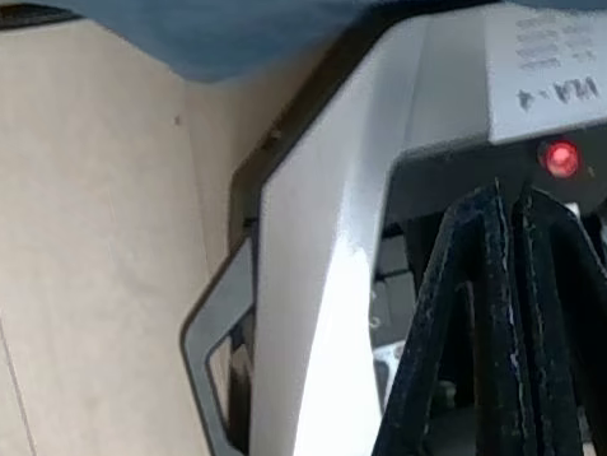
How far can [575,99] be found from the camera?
22.66 inches

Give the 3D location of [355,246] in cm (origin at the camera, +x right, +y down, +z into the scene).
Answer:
(3.8, 1.3, 58.4)

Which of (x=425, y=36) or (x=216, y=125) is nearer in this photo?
(x=425, y=36)

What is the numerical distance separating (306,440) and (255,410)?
45 mm

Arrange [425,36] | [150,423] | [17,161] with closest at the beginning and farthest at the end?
[425,36] < [17,161] < [150,423]

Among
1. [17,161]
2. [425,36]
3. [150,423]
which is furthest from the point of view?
[150,423]

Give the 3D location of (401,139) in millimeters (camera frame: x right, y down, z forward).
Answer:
(68, -61, 565)

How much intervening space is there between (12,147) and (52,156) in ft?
0.110

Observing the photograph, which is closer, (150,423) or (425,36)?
(425,36)

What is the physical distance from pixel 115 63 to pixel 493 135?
356 millimetres

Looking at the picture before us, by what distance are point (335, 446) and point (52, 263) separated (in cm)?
34.1

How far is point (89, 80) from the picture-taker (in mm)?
763

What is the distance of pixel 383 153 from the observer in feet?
1.854

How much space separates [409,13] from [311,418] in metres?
0.306

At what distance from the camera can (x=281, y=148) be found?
0.578 meters

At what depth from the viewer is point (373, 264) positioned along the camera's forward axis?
0.594 m

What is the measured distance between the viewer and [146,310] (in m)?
0.859

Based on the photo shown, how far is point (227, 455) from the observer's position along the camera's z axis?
2.223ft

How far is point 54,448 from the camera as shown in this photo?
0.902m

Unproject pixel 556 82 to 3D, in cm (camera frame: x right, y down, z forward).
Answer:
(17.9, -10.4, 56.7)

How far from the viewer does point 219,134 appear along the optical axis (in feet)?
2.625

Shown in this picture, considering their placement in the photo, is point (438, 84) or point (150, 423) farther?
point (150, 423)

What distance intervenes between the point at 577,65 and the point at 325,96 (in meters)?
0.179
